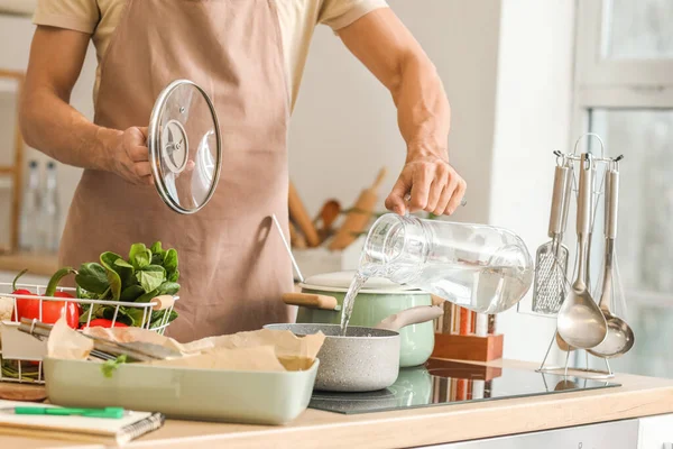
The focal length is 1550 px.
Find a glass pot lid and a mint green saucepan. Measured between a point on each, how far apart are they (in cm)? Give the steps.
Glass pot lid: pixel (184, 147), depth ≈ 209.6 cm
Mint green saucepan: pixel (366, 309), depth ≈ 227.0 cm
Offset in the image plane ≈ 33.8 cm
Depth offset = 227.0 − 209.6 = 17.4 cm
Straight-line distance = √(offset in the image plane² + depth offset²) = √(33.8² + 17.4²) = 38.0 cm
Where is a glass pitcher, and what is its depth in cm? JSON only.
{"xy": [450, 260], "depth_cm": 215.5}
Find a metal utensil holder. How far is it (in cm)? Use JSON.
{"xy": [567, 282], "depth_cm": 235.2}
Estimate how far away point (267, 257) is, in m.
2.492
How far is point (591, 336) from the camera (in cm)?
233.6
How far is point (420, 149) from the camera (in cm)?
236.5
